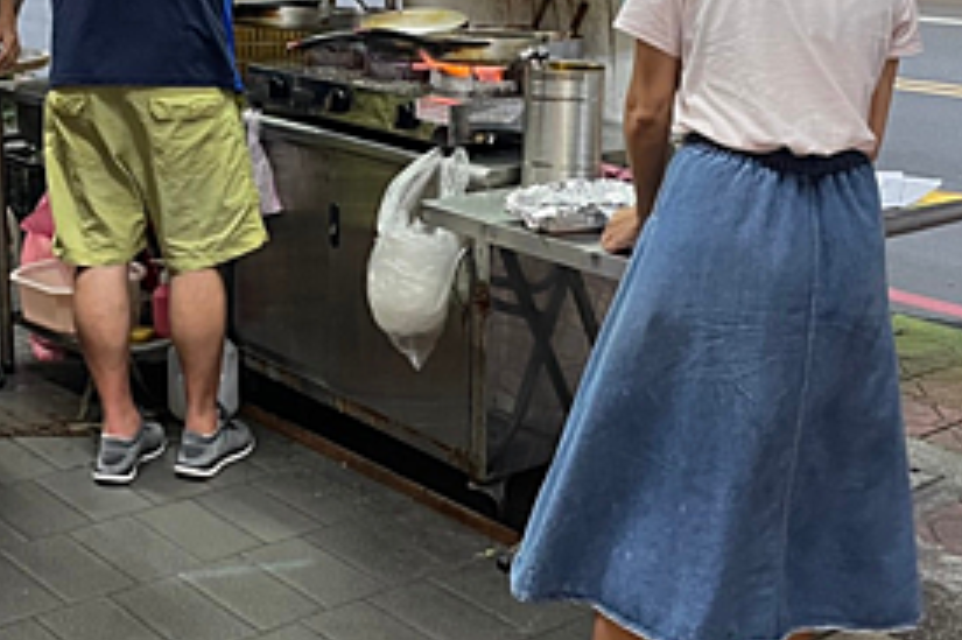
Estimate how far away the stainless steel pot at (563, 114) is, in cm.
365.4
